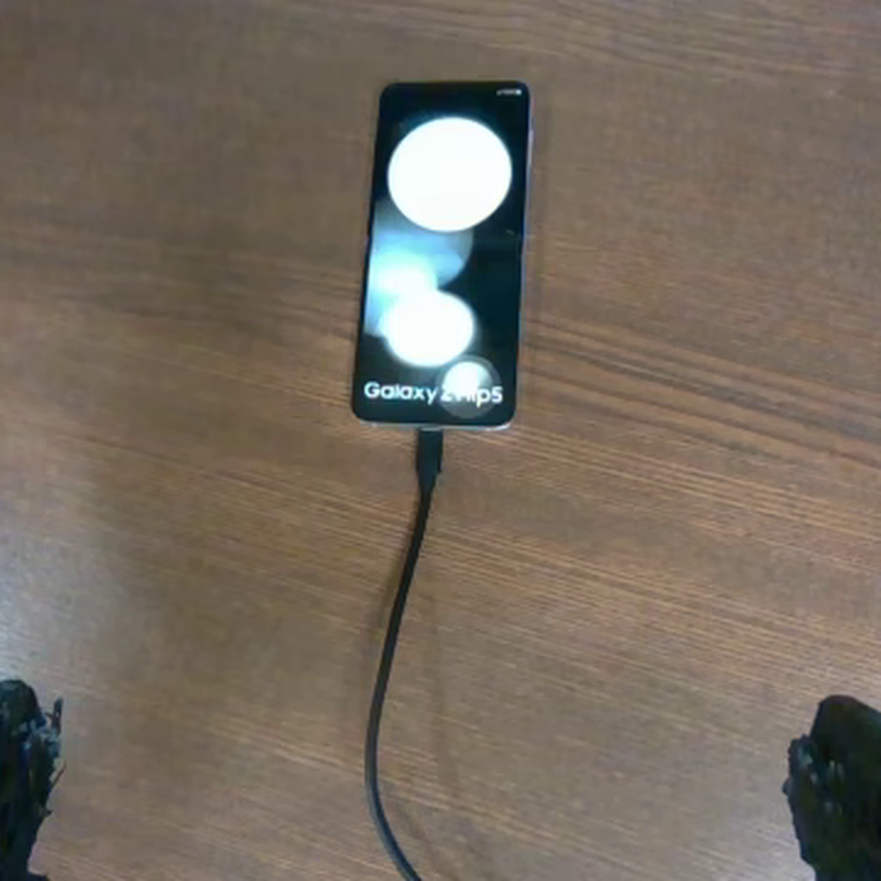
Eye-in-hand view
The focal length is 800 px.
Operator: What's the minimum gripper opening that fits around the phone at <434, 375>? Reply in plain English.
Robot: The phone at <434, 375> is roughly 2.8 in across.
